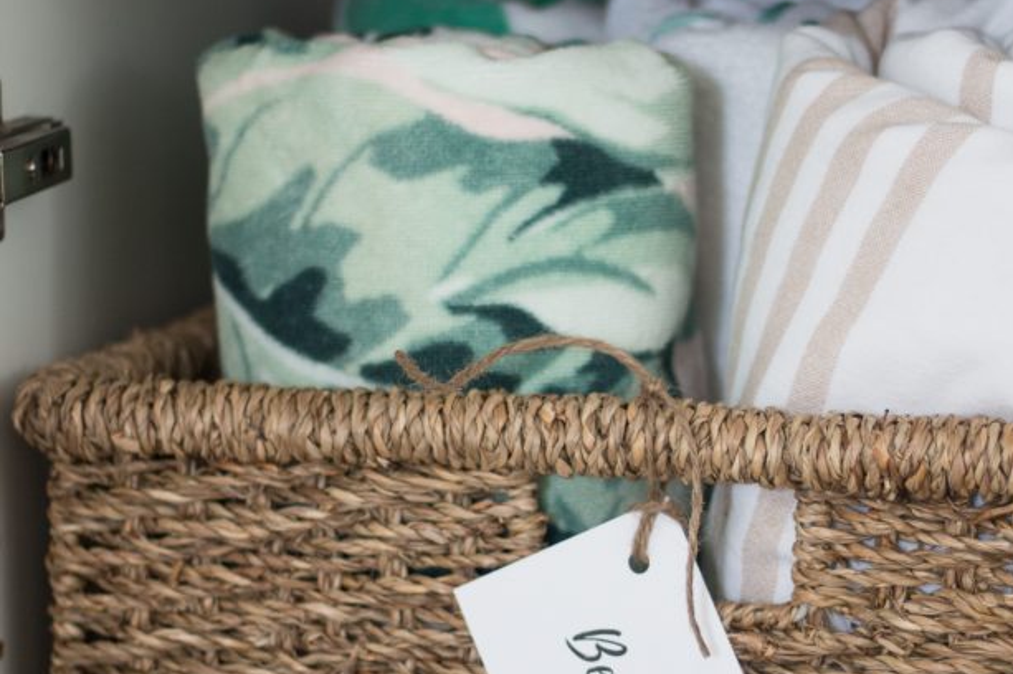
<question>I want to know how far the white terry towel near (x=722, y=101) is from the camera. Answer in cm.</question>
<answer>67.3 cm, roughly.</answer>
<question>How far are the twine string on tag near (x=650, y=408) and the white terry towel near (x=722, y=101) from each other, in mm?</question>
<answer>Approximately 119 mm.</answer>
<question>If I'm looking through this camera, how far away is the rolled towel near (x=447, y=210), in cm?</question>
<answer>Depth: 61.1 cm.</answer>
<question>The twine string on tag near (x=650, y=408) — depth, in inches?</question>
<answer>22.8 in from the camera.</answer>
